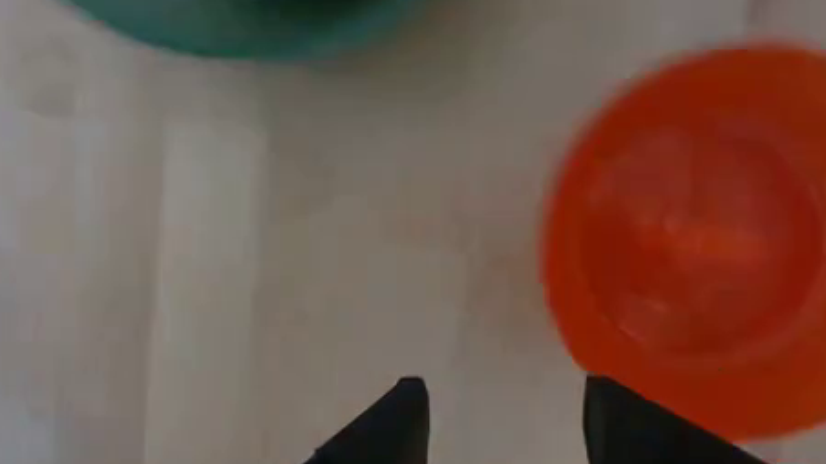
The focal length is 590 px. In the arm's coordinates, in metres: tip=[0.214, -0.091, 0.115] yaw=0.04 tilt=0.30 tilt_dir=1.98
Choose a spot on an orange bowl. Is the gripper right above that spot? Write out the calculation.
Orange bowl: pixel (753, 236)
Spot straight below the gripper: (521, 320)
Gap right in the image ≈ 0.084 m
Gap up in the image ≈ 0.032 m
Image right, in the arm's axes = (cos(yaw), sin(yaw)) = (cos(0.04), sin(0.04)) = (0.999, 0.040)
Image up, in the arm's axes = (-sin(yaw), cos(yaw)) = (-0.040, 0.999)
Move = gap right · image right + gap up · image up = 0.084 · (0.999, 0.040) + 0.032 · (-0.040, 0.999) = (0.083, 0.035) m
Target = tip + move = (0.214, -0.091) + (0.083, 0.035) = (0.297, -0.056) m
Distance to move = √(0.083² + 0.035²) = 0.090 m
Lined up (within 0.02 m)? 0.090 ≥ 0.02, so no
